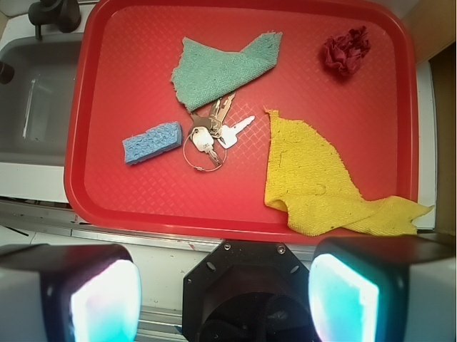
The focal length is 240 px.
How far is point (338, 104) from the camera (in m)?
0.28
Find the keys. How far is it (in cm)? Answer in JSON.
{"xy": [208, 137], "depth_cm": 27.8}
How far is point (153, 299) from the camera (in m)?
0.28
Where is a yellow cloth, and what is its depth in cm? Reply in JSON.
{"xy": [314, 178], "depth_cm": 27.1}
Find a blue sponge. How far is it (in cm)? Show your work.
Location: (151, 142)
Endpoints: (124, 153), (182, 130)
Apparent size = √((182 − 124)² + (153 − 130)²) = 62 px
Physical size ≈ 7.3 cm
Distance from the camera = focal length × physical size / apparent size = 240 × 7.3 / 62 = 28.3 cm
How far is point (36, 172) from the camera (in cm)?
29.5
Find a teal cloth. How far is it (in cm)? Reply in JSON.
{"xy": [223, 69], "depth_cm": 28.3}
